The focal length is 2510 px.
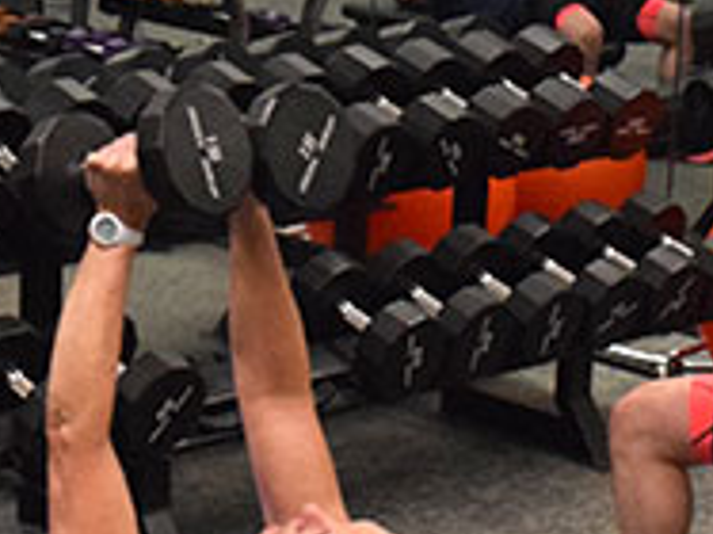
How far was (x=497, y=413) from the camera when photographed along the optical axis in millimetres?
4515

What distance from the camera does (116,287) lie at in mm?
2230

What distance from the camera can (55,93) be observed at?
12.8 ft

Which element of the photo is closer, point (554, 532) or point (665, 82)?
point (554, 532)

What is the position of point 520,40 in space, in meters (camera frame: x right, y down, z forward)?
(0.29, -0.40, 4.45)

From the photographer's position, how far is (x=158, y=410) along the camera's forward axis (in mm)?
3453

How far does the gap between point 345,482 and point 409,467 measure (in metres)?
0.15

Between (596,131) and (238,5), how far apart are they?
1354mm

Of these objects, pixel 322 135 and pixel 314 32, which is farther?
pixel 314 32

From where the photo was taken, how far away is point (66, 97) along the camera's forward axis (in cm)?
387

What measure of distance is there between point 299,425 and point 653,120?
197cm

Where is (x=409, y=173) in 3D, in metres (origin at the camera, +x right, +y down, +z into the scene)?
(0.08, -0.15, 4.00)

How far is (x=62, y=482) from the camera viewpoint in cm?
226

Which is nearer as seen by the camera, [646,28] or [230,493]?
[230,493]

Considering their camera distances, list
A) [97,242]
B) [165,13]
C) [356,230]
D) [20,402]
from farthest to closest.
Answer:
1. [165,13]
2. [356,230]
3. [20,402]
4. [97,242]

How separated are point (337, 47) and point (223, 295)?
90 cm

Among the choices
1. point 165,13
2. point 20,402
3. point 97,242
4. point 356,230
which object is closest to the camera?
point 97,242

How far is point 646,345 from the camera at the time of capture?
5.14m

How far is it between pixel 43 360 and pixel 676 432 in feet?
2.98

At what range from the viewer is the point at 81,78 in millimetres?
4219

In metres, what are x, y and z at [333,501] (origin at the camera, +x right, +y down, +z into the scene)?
(-0.02, 0.24, 2.60)

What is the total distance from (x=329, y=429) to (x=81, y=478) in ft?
7.36

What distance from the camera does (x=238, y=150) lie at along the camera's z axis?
2318mm
